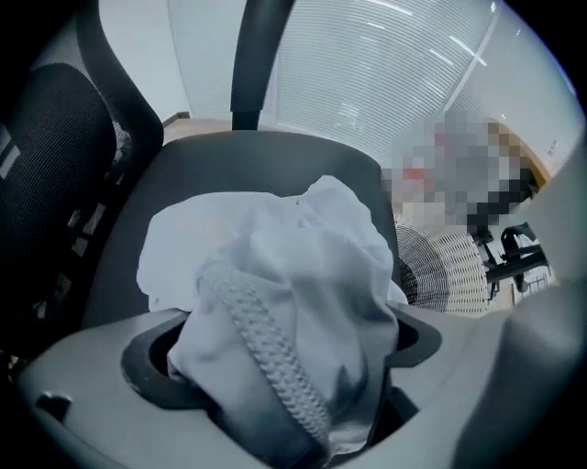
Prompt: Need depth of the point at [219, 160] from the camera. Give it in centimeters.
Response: 17.0 centimeters.

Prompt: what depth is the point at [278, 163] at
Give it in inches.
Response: 6.7 inches.

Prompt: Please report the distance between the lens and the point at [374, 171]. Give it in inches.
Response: 7.3 inches.

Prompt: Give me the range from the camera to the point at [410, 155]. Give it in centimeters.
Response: 67.3 centimeters.

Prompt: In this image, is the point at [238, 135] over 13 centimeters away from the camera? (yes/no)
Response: Yes.

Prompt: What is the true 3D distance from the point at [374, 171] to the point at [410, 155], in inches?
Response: 36.2 inches.

